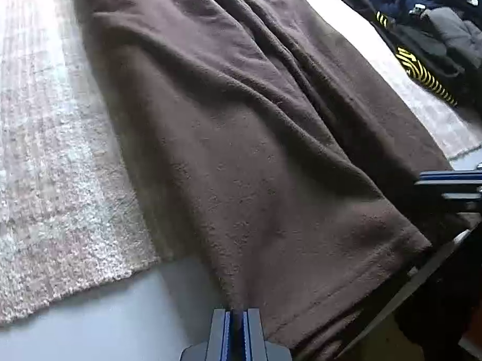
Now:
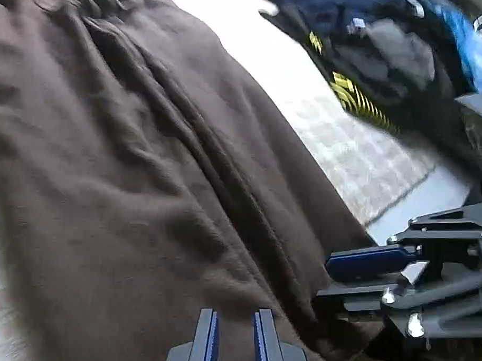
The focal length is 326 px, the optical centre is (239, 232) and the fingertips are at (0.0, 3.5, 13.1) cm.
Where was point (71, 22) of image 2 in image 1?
out of view
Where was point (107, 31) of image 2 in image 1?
out of view
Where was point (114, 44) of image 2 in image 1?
out of view
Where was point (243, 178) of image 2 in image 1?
[340, 89]
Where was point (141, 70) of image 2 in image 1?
[241, 4]
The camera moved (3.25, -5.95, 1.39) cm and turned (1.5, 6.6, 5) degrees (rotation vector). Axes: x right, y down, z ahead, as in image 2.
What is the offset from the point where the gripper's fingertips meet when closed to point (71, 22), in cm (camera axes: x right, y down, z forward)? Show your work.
Same point in image 1: out of view, so can't triangulate
Depth by eye ≈ 20.8 cm
Right of the camera ≈ -14.3 cm
Down from the camera ≈ -18.0 cm
From the fingertips = (right, down, depth) - fingertips = (-14.3, -18.0, 20.8) - (0.0, 3.5, 13.1) = (-14.3, -21.5, 7.7) cm
Between the fingers? no
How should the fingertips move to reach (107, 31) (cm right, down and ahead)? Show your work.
Same point in image 1: out of view, so can't triangulate
Depth by eye ≈ 21.3 cm
Right of the camera ≈ -10.8 cm
Down from the camera ≈ -16.4 cm
From the fingertips = (right, down, depth) - fingertips = (-10.8, -16.4, 21.3) - (0.0, 3.5, 13.1) = (-10.8, -19.9, 8.2) cm
Between the fingers? no
